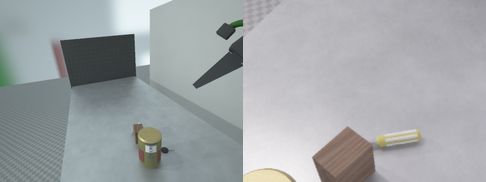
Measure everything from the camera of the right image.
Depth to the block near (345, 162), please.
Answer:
Looks like 37.1cm.
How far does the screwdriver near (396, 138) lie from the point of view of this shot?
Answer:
Its depth is about 43.7cm.
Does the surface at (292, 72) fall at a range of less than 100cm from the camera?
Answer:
yes
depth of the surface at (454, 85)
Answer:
It's roughly 50.2cm from the lens.
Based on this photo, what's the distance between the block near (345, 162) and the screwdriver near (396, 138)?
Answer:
About 8.9cm, straight-line.
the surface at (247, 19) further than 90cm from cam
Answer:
yes
